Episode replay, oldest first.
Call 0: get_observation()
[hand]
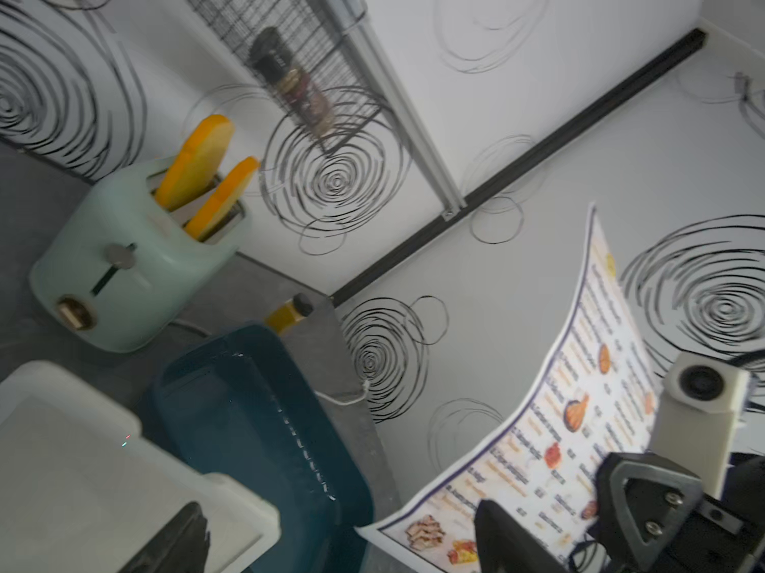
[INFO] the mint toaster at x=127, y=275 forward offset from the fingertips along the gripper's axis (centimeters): 24
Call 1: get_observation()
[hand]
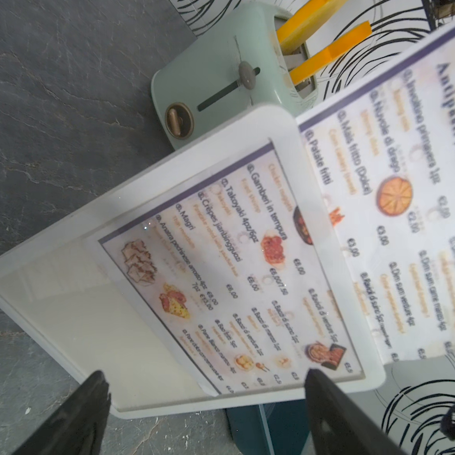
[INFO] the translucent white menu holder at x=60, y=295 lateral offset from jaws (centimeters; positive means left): 9
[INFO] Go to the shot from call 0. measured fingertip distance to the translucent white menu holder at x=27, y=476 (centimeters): 17
